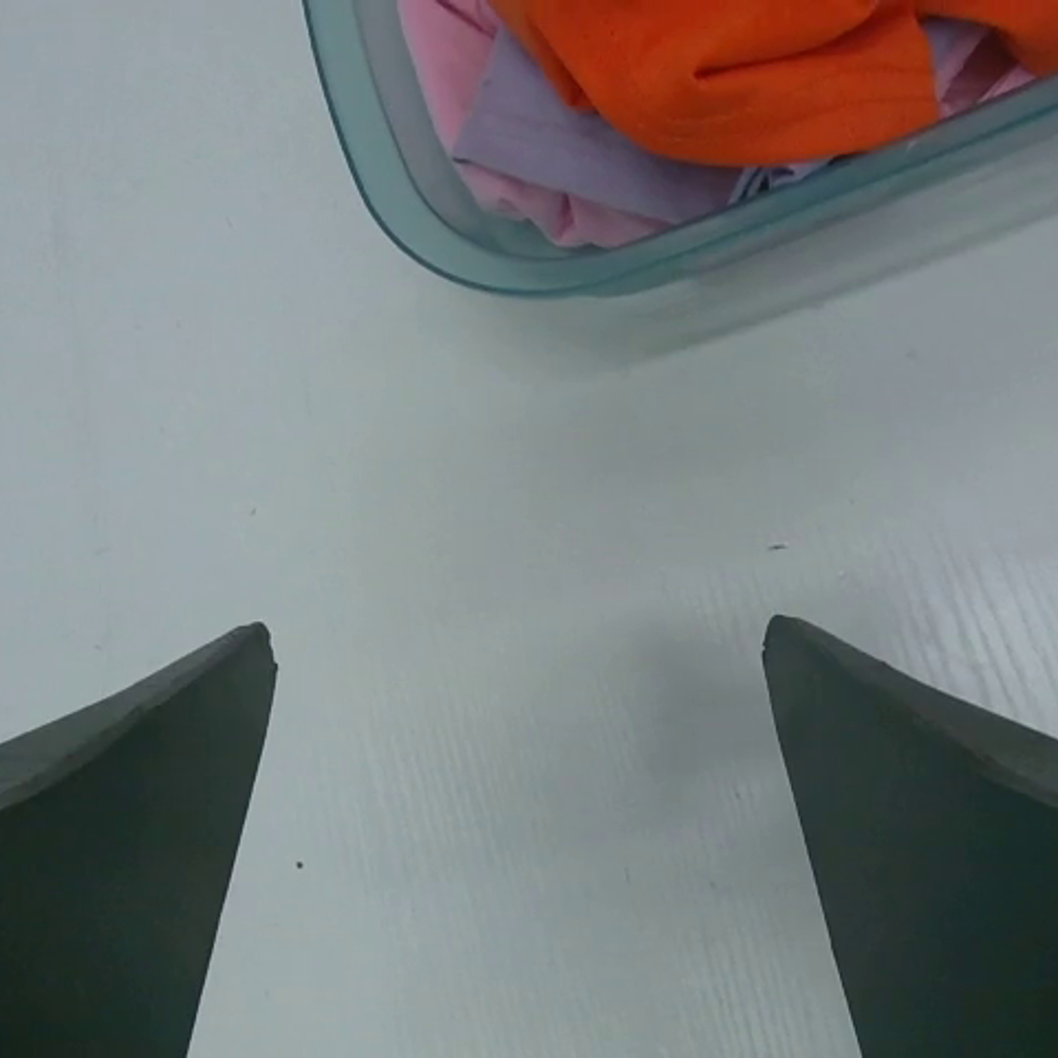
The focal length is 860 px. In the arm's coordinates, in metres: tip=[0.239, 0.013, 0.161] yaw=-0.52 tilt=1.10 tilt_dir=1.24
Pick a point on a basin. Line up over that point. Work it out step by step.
Basin: pixel (395, 177)
Where the gripper would land: (680, 669)
Gap right in the picture ≈ -0.070 m
Gap up in the picture ≈ 0.150 m
Picture right, in the arm's axes = (cos(yaw), sin(yaw)) = (cos(-0.52), sin(-0.52)) = (0.868, -0.497)
Picture up, in the arm's axes = (-sin(yaw), cos(yaw)) = (0.497, 0.868)
Move = gap right · picture right + gap up · picture up = -0.070 · (0.868, -0.497) + 0.150 · (0.497, 0.868) = (0.014, 0.165) m
New position = tip + move = (0.239, 0.013) + (0.014, 0.165) = (0.253, 0.178) m
Length of the move = √(0.014² + 0.165²) = 0.166 m
Lined up before the move (within 0.02 m)? 0.166 ≥ 0.02, so no
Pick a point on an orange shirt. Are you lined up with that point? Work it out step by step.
Orange shirt: pixel (743, 67)
Where the gripper would land: (680, 669)
Gap right in the picture ≈ 0.038 m
Gap up in the picture ≈ 0.146 m
Picture right, in the arm's axes = (cos(yaw), sin(yaw)) = (cos(-0.52), sin(-0.52)) = (0.868, -0.497)
Picture up, in the arm's axes = (-sin(yaw), cos(yaw)) = (0.497, 0.868)
Move = gap right · picture right + gap up · picture up = 0.038 · (0.868, -0.497) + 0.146 · (0.497, 0.868) = (0.106, 0.108) m
New position = tip + move = (0.239, 0.013) + (0.106, 0.108) = (0.345, 0.121) m
Length of the move = √(0.106² + 0.108²) = 0.151 m
Lined up (within 0.02 m)? 0.151 ≥ 0.02, so no
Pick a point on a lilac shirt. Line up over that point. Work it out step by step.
Lilac shirt: pixel (576, 162)
Where the gripper would land: (680, 669)
Gap right in the picture ≈ -0.018 m
Gap up in the picture ≈ 0.158 m
Picture right, in the arm's axes = (cos(yaw), sin(yaw)) = (cos(-0.52), sin(-0.52)) = (0.868, -0.497)
Picture up, in the arm's axes = (-sin(yaw), cos(yaw)) = (0.497, 0.868)
Move = gap right · picture right + gap up · picture up = -0.018 · (0.868, -0.497) + 0.158 · (0.497, 0.868) = (0.063, 0.146) m
New position = tip + move = (0.239, 0.013) + (0.063, 0.146) = (0.302, 0.159) m
Length of the move = √(0.063² + 0.146²) = 0.159 m
Lined up before the move (within 0.02 m)? 0.159 ≥ 0.02, so no
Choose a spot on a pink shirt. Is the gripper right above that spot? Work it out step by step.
Pink shirt: pixel (455, 54)
Where the gripper would land: (680, 669)
Gap right in the picture ≈ -0.065 m
Gap up in the picture ≈ 0.218 m
Picture right, in the arm's axes = (cos(yaw), sin(yaw)) = (cos(-0.52), sin(-0.52)) = (0.868, -0.497)
Picture up, in the arm's axes = (-sin(yaw), cos(yaw)) = (0.497, 0.868)
Move = gap right · picture right + gap up · picture up = -0.065 · (0.868, -0.497) + 0.218 · (0.497, 0.868) = (0.052, 0.222) m
New position = tip + move = (0.239, 0.013) + (0.052, 0.222) = (0.291, 0.235) m
Length of the move = √(0.052² + 0.222²) = 0.228 m
Lined up (within 0.02 m)? 0.228 ≥ 0.02, so no
